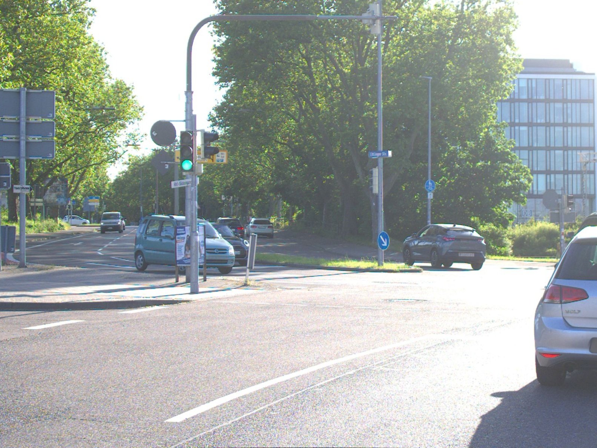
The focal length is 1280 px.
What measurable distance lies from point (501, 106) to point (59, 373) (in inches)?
2289

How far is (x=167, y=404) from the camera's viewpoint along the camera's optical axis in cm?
986

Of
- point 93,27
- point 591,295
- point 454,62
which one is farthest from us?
point 93,27

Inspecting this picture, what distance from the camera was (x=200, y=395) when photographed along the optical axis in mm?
10518

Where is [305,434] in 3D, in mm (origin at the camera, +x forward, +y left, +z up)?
(8692, -43, -1417)

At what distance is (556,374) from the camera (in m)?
10.7

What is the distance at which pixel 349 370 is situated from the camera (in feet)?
40.1

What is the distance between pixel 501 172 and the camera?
68665mm

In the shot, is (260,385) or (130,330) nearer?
(260,385)

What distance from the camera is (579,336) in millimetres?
10274

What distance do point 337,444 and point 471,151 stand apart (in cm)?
6337

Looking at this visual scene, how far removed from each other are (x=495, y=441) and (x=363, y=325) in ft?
29.0

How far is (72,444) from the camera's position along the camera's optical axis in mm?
8282

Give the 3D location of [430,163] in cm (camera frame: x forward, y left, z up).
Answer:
(7160, -739, 336)

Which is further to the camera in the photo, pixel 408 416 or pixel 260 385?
pixel 260 385

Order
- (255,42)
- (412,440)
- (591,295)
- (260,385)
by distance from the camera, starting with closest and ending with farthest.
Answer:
1. (412,440)
2. (591,295)
3. (260,385)
4. (255,42)

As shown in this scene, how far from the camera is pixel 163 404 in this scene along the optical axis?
1003 cm

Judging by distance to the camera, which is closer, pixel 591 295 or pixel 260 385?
pixel 591 295

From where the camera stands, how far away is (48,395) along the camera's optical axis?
34.6ft

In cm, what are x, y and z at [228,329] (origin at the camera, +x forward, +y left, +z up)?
(1668, 92, -137)

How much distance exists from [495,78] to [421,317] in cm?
5231

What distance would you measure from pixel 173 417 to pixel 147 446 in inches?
47.2

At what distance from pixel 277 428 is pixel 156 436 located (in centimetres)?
88
